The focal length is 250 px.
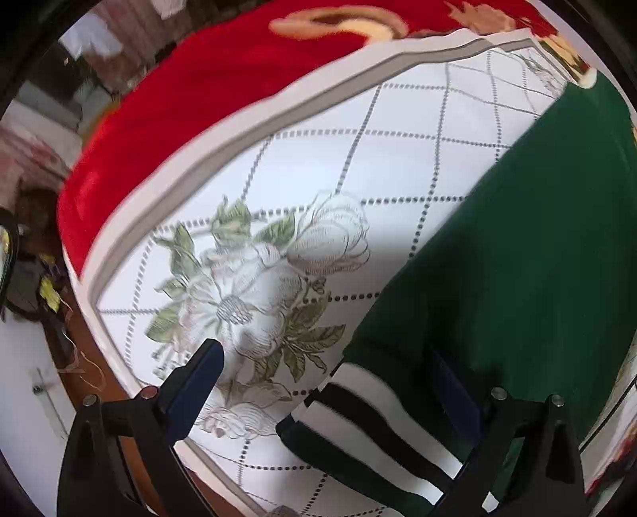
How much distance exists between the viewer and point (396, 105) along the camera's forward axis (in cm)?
14.7

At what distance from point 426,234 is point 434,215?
1.4 centimetres

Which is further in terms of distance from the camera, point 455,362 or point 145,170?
point 145,170

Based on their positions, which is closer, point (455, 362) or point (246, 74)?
point (455, 362)

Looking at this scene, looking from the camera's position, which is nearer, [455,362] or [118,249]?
[455,362]

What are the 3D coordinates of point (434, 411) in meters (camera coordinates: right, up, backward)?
(0.052, -0.066, -0.089)

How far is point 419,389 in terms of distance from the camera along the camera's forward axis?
0.307ft

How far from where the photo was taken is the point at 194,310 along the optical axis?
138 mm

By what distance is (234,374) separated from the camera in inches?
5.20

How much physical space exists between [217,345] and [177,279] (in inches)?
2.73

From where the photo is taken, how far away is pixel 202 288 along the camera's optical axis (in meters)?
0.139

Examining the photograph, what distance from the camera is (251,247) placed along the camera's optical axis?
141mm

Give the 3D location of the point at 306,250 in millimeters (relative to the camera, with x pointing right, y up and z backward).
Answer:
(-8, 10, -138)

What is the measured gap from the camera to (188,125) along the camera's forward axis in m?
0.148

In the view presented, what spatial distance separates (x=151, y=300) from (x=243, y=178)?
106 millimetres

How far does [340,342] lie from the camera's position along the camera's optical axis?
131mm

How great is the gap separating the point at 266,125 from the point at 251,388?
6.93 inches

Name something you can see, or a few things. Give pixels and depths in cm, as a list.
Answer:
- red blanket (192, 92): 14.9 cm
